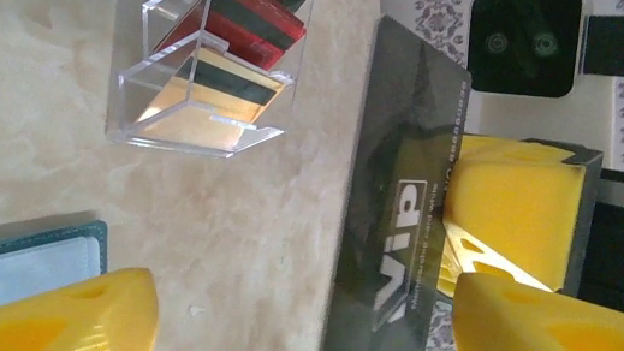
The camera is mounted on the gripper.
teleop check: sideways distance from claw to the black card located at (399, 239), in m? Right: 0.019 meters.
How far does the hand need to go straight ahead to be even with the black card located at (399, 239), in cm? Approximately 0.7 centimeters.
